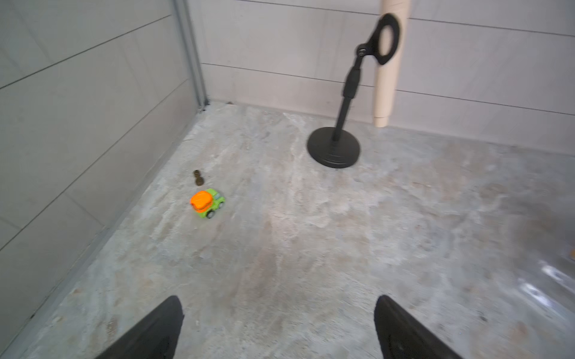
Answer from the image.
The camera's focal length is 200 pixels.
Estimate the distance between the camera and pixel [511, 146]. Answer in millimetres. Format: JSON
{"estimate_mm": 482}

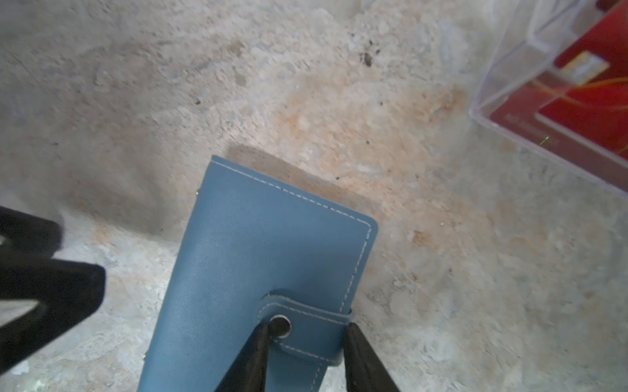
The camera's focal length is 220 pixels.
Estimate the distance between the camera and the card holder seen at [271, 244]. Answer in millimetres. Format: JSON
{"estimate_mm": 92}

